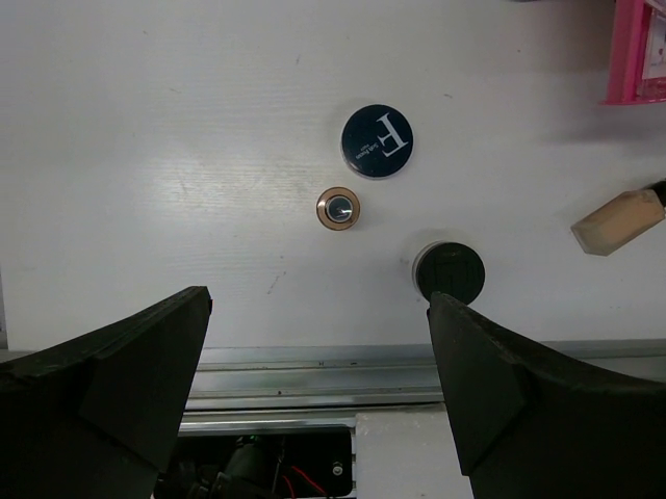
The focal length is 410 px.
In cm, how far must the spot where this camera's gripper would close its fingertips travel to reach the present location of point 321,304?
25.1

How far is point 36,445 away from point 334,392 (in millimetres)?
373

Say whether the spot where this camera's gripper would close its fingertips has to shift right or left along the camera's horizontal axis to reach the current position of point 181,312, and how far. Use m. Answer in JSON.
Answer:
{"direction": "left", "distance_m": 0.040}

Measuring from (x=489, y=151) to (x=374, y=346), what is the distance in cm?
21.9

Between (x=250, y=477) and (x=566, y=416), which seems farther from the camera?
(x=250, y=477)

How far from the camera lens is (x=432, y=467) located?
411 mm

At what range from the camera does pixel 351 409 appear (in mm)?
416

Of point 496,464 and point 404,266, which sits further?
point 404,266

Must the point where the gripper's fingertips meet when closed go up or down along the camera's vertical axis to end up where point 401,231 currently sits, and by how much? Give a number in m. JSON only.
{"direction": "up", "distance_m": 0.038}

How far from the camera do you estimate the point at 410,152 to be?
362 mm

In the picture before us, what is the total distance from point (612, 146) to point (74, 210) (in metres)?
0.516

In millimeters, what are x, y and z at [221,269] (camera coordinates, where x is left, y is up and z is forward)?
(107, -16, 392)

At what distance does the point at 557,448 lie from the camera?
0.065 meters

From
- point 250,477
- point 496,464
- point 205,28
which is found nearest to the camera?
point 496,464

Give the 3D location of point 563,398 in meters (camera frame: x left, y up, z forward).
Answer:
(-0.036, -0.023, 0.064)

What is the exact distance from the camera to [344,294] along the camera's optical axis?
0.397m

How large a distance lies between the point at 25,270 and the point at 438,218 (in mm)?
400

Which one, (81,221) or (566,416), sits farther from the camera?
(81,221)

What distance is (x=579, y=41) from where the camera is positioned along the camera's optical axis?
1.235ft

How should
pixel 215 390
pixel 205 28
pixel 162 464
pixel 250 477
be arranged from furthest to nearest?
pixel 215 390
pixel 205 28
pixel 250 477
pixel 162 464

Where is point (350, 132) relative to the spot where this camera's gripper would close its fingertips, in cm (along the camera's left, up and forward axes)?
(-2.1, 12.2, 20.7)

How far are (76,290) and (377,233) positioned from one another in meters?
0.295

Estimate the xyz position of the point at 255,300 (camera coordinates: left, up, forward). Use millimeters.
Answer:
(75, -46, 396)

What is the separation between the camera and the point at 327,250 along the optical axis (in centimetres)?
39.3

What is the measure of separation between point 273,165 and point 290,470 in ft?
0.988

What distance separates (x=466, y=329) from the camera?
10.8 centimetres

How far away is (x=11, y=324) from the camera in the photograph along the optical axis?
0.394m
